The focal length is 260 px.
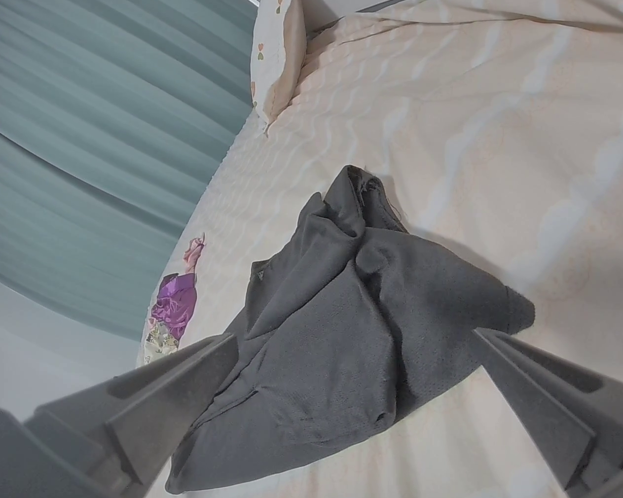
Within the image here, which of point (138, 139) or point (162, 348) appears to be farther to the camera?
point (138, 139)

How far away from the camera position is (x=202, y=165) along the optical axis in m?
1.620

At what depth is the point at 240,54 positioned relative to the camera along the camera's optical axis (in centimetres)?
125.7

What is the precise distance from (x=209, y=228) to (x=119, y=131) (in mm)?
1268

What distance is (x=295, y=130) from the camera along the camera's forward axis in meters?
0.460

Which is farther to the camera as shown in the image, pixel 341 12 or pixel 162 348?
pixel 162 348

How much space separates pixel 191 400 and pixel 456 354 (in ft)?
0.361

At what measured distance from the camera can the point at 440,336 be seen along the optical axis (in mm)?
116

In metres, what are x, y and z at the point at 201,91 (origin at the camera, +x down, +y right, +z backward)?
(-0.928, -0.702, -1.333)

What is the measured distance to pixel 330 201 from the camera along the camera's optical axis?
23.5 cm

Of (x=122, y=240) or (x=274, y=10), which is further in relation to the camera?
(x=122, y=240)

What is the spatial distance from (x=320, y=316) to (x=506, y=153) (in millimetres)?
166

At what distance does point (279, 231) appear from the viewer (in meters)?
0.350

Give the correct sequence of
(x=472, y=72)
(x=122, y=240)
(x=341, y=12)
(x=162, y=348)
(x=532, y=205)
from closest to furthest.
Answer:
(x=532, y=205)
(x=472, y=72)
(x=341, y=12)
(x=162, y=348)
(x=122, y=240)

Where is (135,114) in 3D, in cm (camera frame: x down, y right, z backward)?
(-78.7, -113.0, -130.1)

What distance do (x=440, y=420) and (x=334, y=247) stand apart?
12.7 cm

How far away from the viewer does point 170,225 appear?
181.5 cm

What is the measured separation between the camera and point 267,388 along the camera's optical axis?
22.5cm

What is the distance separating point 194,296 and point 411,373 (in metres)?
0.611

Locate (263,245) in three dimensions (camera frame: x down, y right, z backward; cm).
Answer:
(-0.4, -7.1, -37.9)

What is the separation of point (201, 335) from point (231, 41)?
157.4 centimetres

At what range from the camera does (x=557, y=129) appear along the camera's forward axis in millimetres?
93

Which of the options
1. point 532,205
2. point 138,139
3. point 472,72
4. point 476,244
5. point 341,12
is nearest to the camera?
point 532,205
